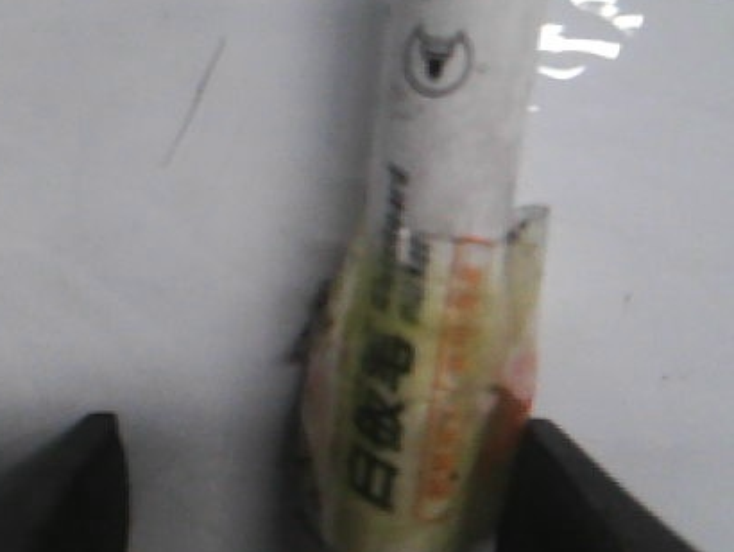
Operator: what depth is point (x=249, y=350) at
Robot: 11.1 centimeters
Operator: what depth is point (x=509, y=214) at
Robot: 8.3 centimeters
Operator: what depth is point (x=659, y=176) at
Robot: 11.0 centimeters
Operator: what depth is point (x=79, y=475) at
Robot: 9.2 centimeters
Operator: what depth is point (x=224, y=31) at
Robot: 9.8 centimeters
